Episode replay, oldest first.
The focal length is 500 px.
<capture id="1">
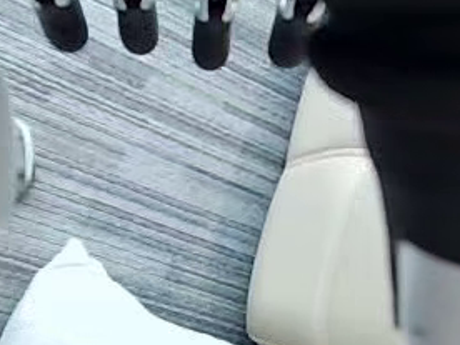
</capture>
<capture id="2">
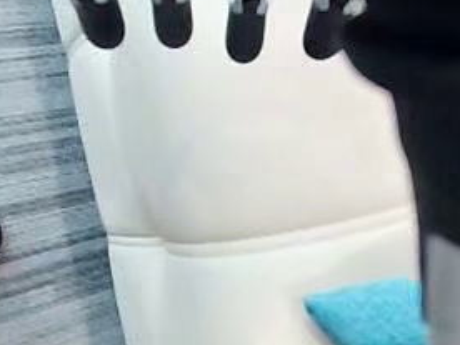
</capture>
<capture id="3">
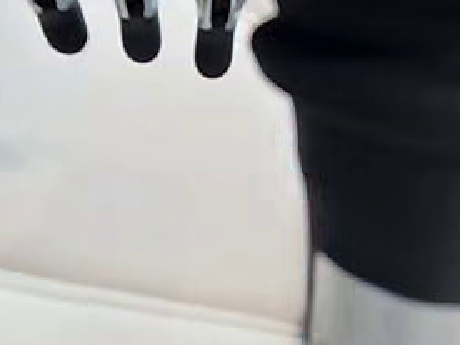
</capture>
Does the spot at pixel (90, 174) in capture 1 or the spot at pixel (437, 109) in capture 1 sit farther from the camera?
The spot at pixel (90, 174) in capture 1
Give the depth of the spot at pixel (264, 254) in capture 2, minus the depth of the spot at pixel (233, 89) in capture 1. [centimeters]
-31.0 centimetres
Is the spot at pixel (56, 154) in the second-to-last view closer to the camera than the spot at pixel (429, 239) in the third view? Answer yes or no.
No
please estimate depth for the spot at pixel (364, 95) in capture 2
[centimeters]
34.7 centimetres
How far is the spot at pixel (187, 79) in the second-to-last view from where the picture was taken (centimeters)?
31.8 centimetres
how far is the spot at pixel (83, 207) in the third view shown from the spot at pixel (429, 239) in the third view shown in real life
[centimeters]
24.1 centimetres
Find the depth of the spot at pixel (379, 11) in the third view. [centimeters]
5.1 centimetres
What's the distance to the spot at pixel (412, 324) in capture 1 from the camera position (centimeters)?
8.1 centimetres
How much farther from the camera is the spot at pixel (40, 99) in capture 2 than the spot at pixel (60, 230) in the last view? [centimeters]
35.9 centimetres
